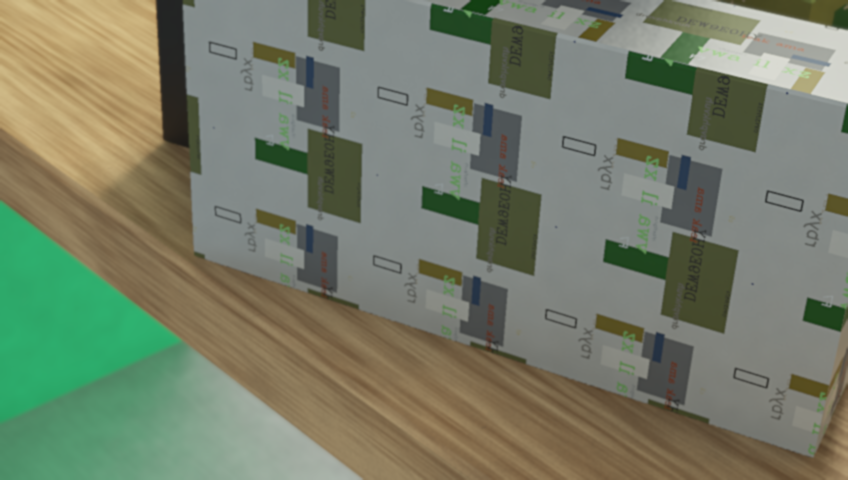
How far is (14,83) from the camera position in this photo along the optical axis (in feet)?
1.784

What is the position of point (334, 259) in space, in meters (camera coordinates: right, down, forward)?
(-0.024, 0.005, 0.431)

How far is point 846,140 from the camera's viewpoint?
1.134 feet

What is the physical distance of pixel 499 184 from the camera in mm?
394

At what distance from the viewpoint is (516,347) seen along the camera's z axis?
41.6cm

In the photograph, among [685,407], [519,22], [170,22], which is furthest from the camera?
[170,22]

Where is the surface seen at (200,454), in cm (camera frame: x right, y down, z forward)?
(-22.6, 21.7, 159.5)

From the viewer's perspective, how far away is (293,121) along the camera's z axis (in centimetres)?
41.5

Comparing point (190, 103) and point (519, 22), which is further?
point (190, 103)

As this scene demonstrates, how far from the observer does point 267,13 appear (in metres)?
0.402

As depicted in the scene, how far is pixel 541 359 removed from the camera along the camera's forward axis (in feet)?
1.358

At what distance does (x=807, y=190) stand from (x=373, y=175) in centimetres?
11.4

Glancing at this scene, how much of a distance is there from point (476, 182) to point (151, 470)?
123.3cm

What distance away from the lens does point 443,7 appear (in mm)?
378

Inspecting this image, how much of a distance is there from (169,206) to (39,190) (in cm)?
5.4

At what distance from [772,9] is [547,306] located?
0.692 feet

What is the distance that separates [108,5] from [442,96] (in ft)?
0.827

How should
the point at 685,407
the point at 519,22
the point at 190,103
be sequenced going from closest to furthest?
1. the point at 519,22
2. the point at 685,407
3. the point at 190,103

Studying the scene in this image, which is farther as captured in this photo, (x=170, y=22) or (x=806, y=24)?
(x=170, y=22)

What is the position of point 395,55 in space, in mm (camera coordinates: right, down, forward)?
(-7, -46, 390)

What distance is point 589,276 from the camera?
15.53 inches

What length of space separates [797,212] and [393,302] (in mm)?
118
